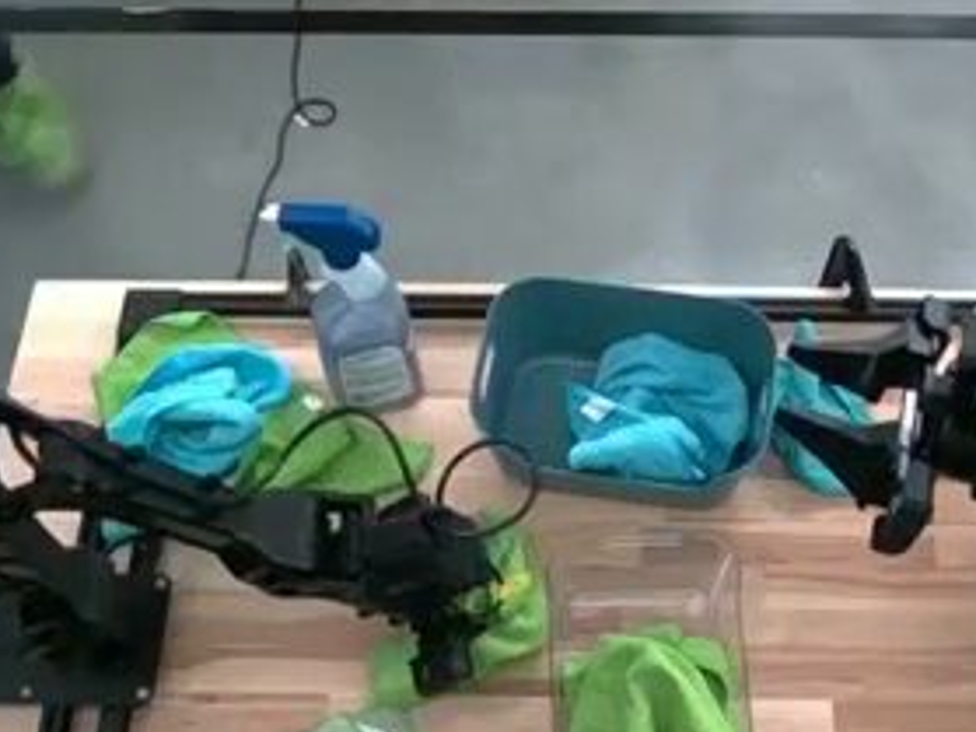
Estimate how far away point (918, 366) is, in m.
0.721
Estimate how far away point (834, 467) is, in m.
0.687
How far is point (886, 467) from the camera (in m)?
0.648
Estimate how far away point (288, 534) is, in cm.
82.8
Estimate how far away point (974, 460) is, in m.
0.675
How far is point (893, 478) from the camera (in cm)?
65.5
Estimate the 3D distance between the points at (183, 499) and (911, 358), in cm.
49.1
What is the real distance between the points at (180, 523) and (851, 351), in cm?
46.2
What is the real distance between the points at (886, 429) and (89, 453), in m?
0.493
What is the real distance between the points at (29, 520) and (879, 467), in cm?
52.8
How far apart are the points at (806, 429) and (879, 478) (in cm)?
5.4
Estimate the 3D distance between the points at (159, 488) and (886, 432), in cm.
47.0
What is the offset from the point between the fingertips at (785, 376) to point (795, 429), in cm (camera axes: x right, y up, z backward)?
0.3, -3.4, 1.8
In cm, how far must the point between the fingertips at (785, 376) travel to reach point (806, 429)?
4.2
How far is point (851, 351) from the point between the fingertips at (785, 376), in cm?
4.8
